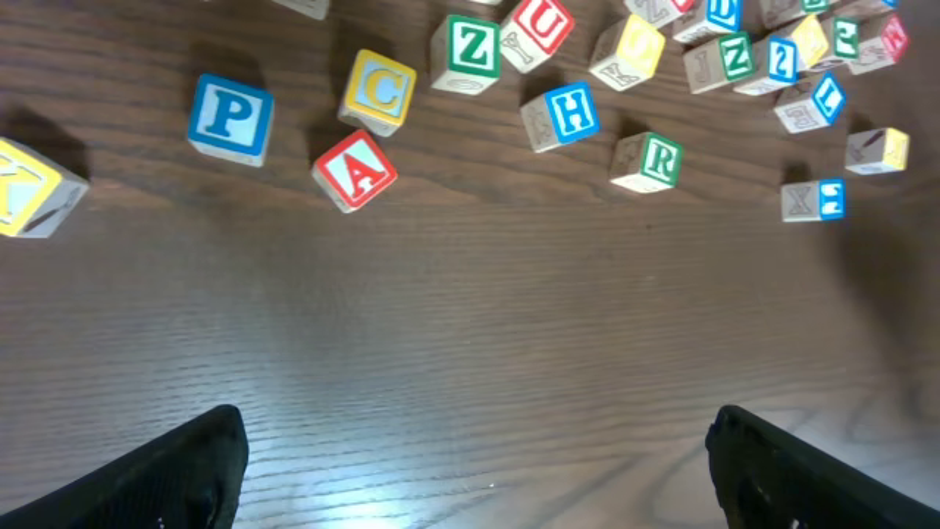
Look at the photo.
Question: For alignment with the blue-faced cube located at column 232, row 109, what lateral step should the arm take? I need it in cm. Reply in plain English.
Answer: Around 10.5 cm to the left.

Question: Along the gripper's pointing direction, how far is the fingertip plane from the blue-faced cube located at column 232, row 109? I need it in cm. Reply in plain English.
Answer: 14.5 cm more.

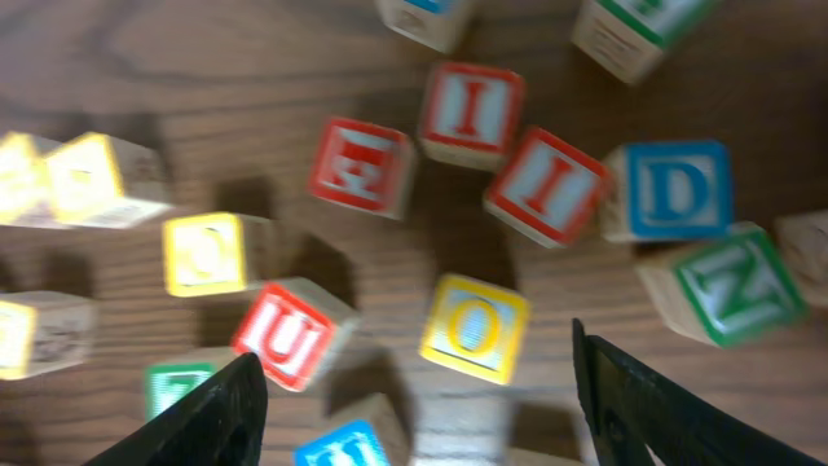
Question: For alignment with the blue-faced cube located at column 668, row 205, what lateral step should the arm take? I need it in cm. Reply in plain English.
Answer: Around 8.2 cm to the right.

Question: Along the gripper's pointing direction, how far is the fingertip plane from the wooden cube located at column 475, row 92? I need it in cm. Reply in plain English.
Answer: 8.2 cm more.

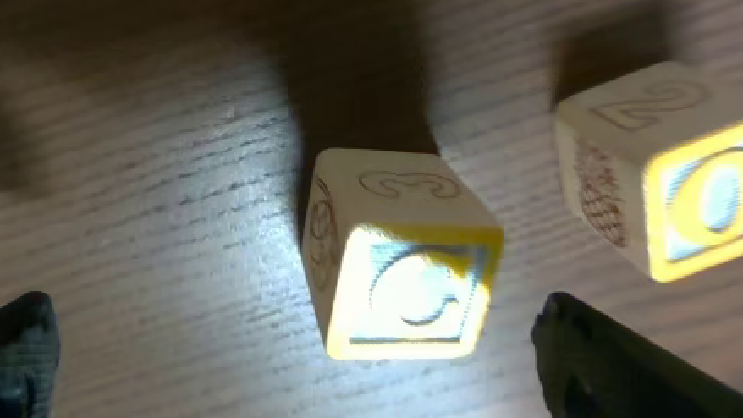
Question: For alignment with the wooden cube located at column 681, row 146, what lateral step should the arm take? I need it in cm. Reply in plain English.
Answer: Around 6.9 cm to the right.

Question: Along the gripper's pointing direction, how far is the fingertip plane from the wooden cube located at column 681, row 146? I need it in cm. Reply in plain English.
Answer: 1.4 cm more.

